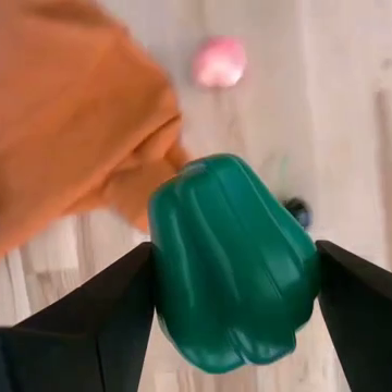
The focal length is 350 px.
Width of the green toy pepper at column 232, row 256 please.
Answer: 0.043 meters.
